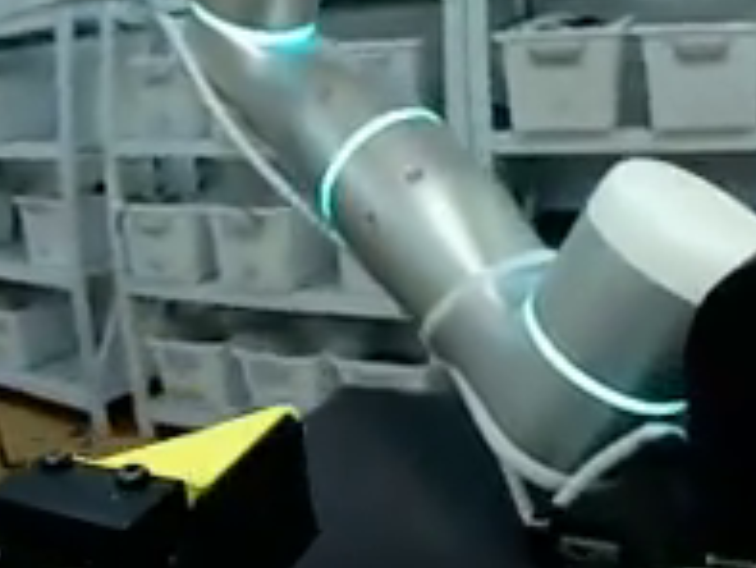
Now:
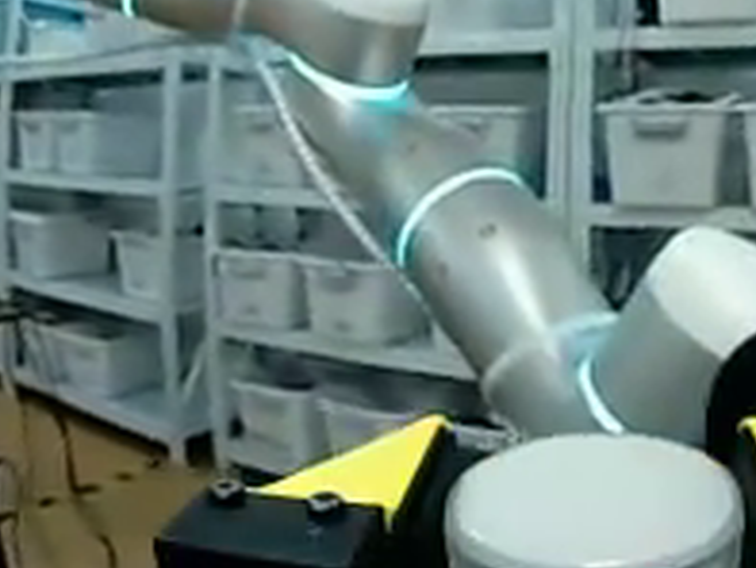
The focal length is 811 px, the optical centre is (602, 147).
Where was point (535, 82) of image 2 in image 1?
[429, 14]
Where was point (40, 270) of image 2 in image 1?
out of view
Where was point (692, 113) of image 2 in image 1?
[588, 37]
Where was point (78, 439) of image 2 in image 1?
[3, 416]
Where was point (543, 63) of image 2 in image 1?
out of view
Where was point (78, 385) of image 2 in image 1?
out of view
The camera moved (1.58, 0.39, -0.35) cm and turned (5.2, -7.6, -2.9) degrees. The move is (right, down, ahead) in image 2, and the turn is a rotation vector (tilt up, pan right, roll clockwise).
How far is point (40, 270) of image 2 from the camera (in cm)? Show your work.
Match in image 1: out of view, so can't triangulate
Depth ≈ 244.5 cm
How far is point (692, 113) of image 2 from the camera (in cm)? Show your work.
Match in image 1: (588, 37)
Lens distortion: small
With the camera's turn undone = (588, 37) rotated by (-5.2, 7.6, 2.9) degrees = (699, 113)
Parallax in x = 699 − 692 = 7 px, too small to triangulate
Depth ≈ 176.8 cm
